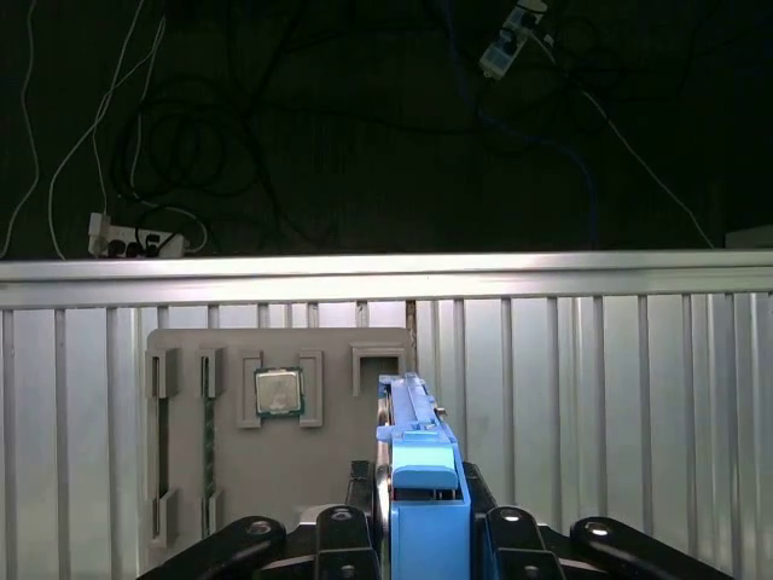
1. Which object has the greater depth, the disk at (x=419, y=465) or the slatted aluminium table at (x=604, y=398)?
The slatted aluminium table, I'd say.
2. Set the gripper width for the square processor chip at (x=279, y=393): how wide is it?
3.6 centimeters or so.
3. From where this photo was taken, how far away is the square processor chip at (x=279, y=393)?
It's about 36.5 centimeters away.
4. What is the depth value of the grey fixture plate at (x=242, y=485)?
Somewhere near 37.3 centimeters.
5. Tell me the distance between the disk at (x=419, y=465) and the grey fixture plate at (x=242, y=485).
Close to 29.3 centimeters.
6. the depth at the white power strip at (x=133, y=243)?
That's 116.5 centimeters.
